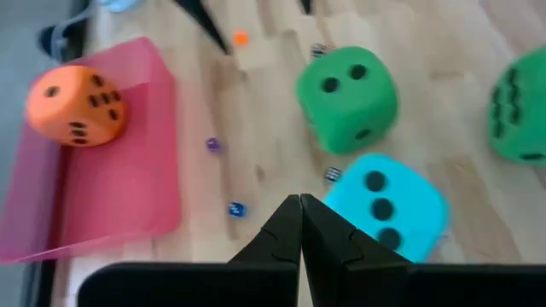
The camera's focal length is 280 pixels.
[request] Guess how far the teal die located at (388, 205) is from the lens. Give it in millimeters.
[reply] 200mm
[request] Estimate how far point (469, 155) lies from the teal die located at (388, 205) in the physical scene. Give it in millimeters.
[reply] 137mm
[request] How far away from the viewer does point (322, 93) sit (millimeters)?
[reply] 248mm
